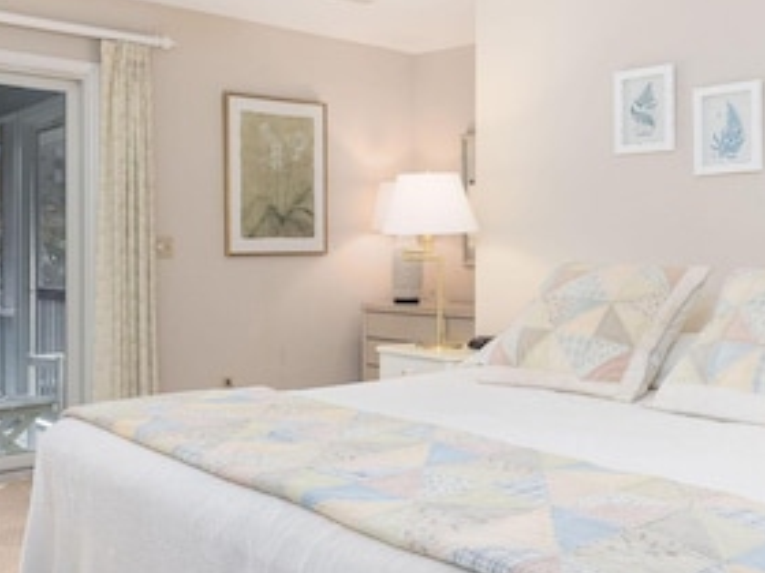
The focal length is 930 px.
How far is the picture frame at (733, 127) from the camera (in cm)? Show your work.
Edge pixels: (728, 83), (728, 174)
Actual size ≈ 32.2 cm
Size in pixels = 174 - 83 = 91 px
Distance from the camera = focal length * actual size / size in pixels = 930 * 32.2 / 91 = 329.1 cm
